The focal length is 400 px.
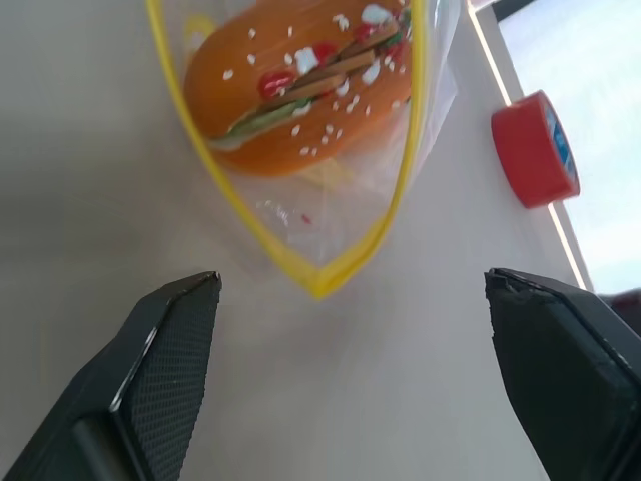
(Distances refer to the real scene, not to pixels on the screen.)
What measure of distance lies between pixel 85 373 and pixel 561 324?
0.08 metres

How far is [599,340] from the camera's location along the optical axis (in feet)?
0.20

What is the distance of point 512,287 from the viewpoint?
0.09 m

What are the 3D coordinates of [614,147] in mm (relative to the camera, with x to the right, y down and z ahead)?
(473, -145, 616)

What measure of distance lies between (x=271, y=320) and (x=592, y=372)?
73 mm

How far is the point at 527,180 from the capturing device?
0.37 m

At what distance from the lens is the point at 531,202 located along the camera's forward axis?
38.5cm

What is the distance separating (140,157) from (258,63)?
0.123ft

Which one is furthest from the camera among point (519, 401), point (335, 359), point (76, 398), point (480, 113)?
point (480, 113)

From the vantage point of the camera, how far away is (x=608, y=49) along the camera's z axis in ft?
2.00

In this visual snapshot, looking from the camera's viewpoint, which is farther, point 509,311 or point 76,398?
point 509,311

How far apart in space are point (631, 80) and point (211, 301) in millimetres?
760

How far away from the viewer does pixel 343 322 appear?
133mm

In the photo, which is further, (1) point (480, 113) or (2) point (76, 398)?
(1) point (480, 113)

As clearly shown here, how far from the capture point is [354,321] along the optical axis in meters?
0.14

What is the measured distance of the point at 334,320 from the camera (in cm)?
13.0

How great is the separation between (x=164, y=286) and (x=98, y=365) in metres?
0.02

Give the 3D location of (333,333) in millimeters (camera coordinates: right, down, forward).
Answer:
(6, 30, 128)

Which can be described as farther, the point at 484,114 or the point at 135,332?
the point at 484,114

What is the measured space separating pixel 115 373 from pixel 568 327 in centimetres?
7.3

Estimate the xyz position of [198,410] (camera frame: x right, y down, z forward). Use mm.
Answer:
(-24, 35, 81)

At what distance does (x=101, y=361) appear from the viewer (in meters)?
0.06

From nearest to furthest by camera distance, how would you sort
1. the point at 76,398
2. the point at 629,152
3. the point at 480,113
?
the point at 76,398 → the point at 480,113 → the point at 629,152
